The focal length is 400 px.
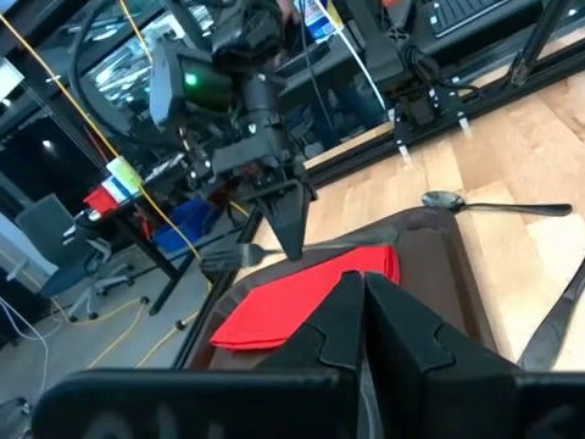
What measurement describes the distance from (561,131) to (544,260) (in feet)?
0.762

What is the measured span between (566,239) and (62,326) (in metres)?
4.472

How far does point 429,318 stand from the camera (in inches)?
2.90

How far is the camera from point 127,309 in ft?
11.102

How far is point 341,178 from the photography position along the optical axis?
0.748m

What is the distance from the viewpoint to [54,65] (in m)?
3.861

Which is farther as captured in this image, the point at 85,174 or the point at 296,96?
the point at 85,174

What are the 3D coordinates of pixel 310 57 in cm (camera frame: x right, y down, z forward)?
(5.0, -43.1, 105.5)

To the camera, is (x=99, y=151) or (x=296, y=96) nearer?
(x=296, y=96)

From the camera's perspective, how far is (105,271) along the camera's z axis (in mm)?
4284

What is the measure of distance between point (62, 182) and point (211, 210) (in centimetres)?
175.1

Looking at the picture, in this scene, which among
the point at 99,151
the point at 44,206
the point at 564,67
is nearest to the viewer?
the point at 564,67

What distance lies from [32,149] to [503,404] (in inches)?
197.51

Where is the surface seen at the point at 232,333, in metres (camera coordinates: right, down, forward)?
(-0.075, 0.145, 0.508)

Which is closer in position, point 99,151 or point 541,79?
point 541,79

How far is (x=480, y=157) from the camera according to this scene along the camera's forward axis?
1.746ft

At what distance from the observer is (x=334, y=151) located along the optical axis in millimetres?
854

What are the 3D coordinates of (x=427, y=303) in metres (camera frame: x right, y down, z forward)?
(0.133, 0.082, 0.377)

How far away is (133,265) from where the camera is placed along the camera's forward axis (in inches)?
158.64

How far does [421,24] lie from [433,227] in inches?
27.89

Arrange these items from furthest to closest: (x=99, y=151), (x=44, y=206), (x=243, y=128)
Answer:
(x=99, y=151), (x=44, y=206), (x=243, y=128)

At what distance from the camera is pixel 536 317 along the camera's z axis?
0.299 metres

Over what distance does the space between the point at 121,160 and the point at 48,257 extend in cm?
194.6
